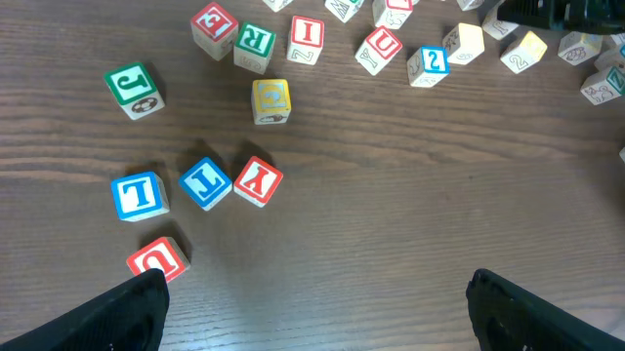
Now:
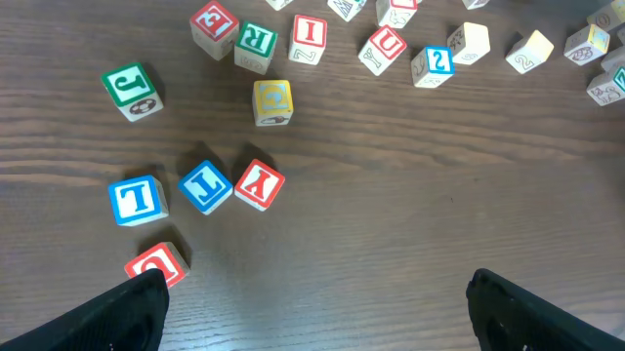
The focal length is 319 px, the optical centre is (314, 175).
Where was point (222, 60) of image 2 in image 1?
[221, 60]
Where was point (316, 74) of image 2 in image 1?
[314, 74]
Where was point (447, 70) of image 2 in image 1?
[442, 70]
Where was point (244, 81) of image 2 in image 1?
[243, 80]
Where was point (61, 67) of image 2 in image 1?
[64, 67]
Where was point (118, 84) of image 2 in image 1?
[121, 83]
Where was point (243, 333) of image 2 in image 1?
[242, 327]
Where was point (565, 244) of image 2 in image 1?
[560, 240]
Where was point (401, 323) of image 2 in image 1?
[398, 317]
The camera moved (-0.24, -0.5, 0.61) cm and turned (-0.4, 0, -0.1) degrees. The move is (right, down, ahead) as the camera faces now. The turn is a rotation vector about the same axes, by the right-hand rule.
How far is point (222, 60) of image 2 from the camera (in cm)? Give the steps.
In image 1: (221, 60)
Lens distortion: small
Corrected for the turn = (221, 60) rotated by (0.4, 0, 0.1) degrees = (221, 57)
Disparity in y = 57 − 60 = -3 px, too small to triangulate
Depth ≈ 29.3 cm
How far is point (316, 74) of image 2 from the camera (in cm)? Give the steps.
In image 1: (314, 74)
Lens distortion: small
Corrected for the turn = (314, 74) rotated by (0.4, 0, 0.1) degrees = (314, 72)
Disparity in x = 314 − 316 = -2 px, too small to triangulate
Depth ≈ 31.4 cm
